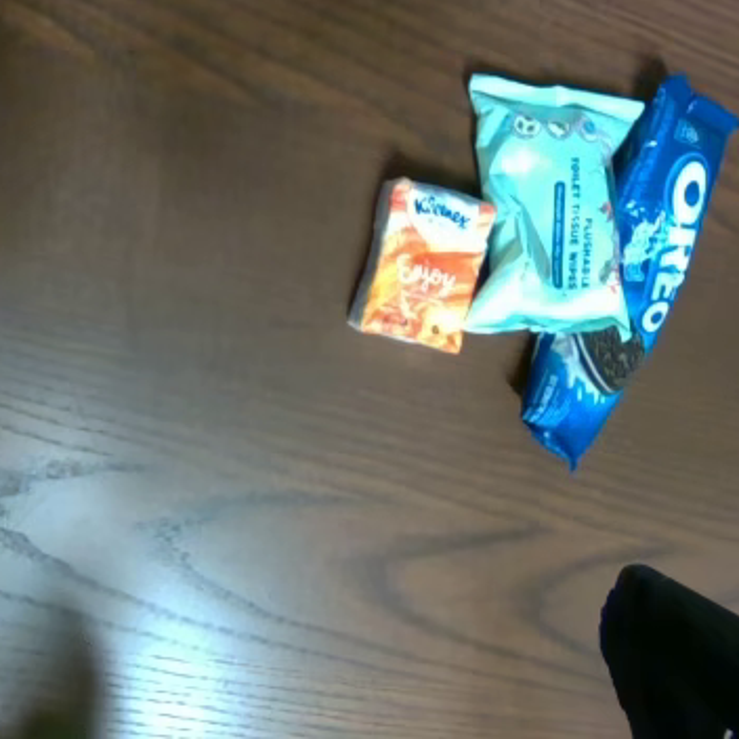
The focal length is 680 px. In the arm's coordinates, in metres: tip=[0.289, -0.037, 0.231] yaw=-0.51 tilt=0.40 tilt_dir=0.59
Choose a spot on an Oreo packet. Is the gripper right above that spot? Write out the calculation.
Oreo packet: at (670, 158)
Where the gripper would land: (180, 381)
Error right in the image: about 0.231 m
Error up in the image: about 0.110 m
Image right, in the arm's axes = (cos(yaw), sin(yaw)) = (cos(-0.51), sin(-0.51)) = (0.873, -0.488)
Image up, in the arm's axes = (-sin(yaw), cos(yaw)) = (0.488, 0.873)
Move = error right * image right + error up * image up = 0.231 * (0.873, -0.488) + 0.110 * (0.488, 0.873) = (0.255, -0.017) m
New position = tip + move = (0.289, -0.037) + (0.255, -0.017) = (0.544, -0.054) m
Distance to move = sqrt(0.255^2 + (-0.017)^2) = 0.256 m
Lined up (within 0.02 m)? 0.256 >= 0.02, so no
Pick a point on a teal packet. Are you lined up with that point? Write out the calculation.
Teal packet: at (553, 129)
Where the gripper would land: (180, 381)
Error right in the image: about 0.167 m
Error up in the image: about 0.120 m
Image right, in the arm's axes = (cos(yaw), sin(yaw)) = (cos(-0.51), sin(-0.51)) = (0.873, -0.488)
Image up, in the arm's axes = (-sin(yaw), cos(yaw)) = (0.488, 0.873)
Move = error right * image right + error up * image up = 0.167 * (0.873, -0.488) + 0.120 * (0.488, 0.873) = (0.204, 0.023) m
New position = tip + move = (0.289, -0.037) + (0.204, 0.023) = (0.493, -0.014) m
Distance to move = sqrt(0.204^2 + 0.023^2) = 0.205 m
Lined up (within 0.02 m)? 0.205 >= 0.02, so no
